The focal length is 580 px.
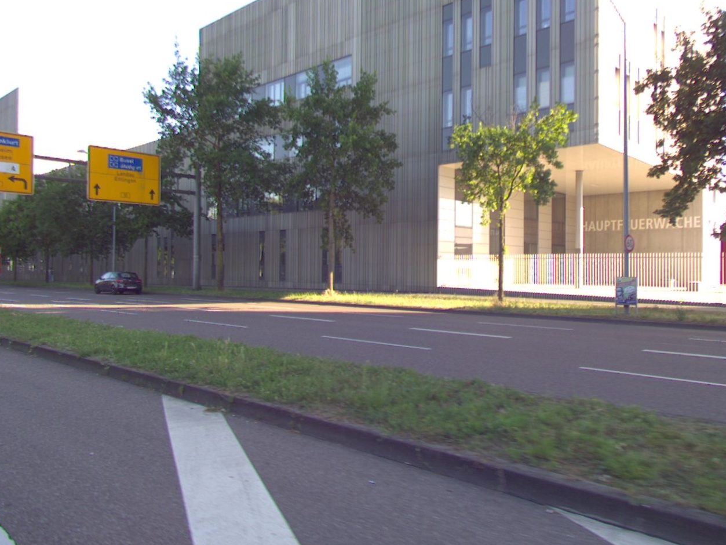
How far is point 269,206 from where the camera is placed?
122ft

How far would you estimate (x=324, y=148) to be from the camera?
27.5 meters

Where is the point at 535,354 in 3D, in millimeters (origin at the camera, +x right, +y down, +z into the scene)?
(3119, 1442, 10244)

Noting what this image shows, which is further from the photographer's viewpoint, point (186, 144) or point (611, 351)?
point (186, 144)

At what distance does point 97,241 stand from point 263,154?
24712 millimetres

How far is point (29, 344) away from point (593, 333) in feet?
40.6

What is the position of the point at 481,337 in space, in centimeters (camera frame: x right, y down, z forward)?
(278, 146, 1333)

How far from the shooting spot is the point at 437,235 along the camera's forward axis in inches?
1276

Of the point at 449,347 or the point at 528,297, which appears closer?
the point at 449,347

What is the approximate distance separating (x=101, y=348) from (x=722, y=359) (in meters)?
10.2

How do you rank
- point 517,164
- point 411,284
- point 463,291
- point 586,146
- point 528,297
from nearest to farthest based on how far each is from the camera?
point 517,164 → point 586,146 → point 528,297 → point 463,291 → point 411,284

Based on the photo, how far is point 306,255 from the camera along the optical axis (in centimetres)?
4085

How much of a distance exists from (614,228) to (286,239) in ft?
81.4

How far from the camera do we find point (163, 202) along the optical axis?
139 ft

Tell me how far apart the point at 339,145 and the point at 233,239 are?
70.6 ft

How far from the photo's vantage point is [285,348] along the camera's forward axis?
36.3 feet

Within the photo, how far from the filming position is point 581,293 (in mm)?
30927

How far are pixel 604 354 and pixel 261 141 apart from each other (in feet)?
101

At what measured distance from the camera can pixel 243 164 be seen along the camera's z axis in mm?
31742

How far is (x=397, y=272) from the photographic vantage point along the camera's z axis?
3456 centimetres

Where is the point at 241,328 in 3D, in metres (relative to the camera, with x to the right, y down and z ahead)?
(-3.07, 1.39, 15.35)

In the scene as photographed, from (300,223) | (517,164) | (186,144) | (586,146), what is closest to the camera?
(517,164)

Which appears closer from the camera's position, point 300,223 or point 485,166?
point 485,166
